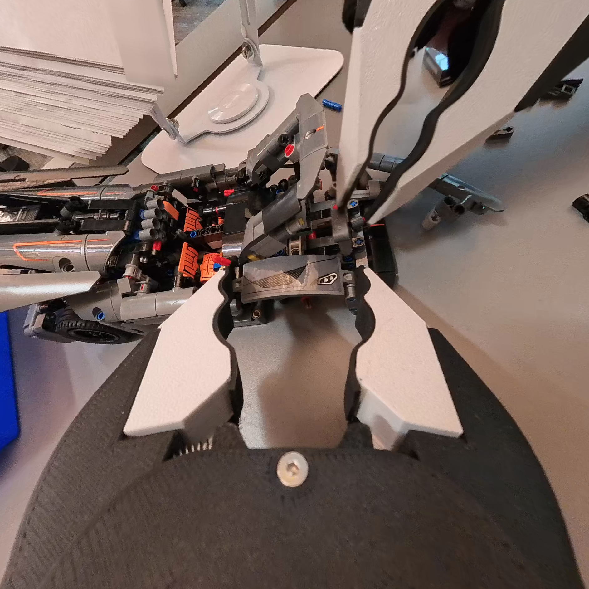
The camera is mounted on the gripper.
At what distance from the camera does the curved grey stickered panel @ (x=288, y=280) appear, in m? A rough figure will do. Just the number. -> 0.14
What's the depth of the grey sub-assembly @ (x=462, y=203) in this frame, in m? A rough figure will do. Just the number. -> 0.15
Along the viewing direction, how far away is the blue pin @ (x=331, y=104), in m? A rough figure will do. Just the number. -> 0.24
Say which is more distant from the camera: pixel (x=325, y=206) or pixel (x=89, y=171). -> pixel (x=89, y=171)
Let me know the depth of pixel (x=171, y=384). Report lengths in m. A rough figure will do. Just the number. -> 0.07
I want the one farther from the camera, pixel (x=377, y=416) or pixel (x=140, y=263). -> pixel (x=140, y=263)
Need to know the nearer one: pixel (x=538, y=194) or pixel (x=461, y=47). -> pixel (x=461, y=47)
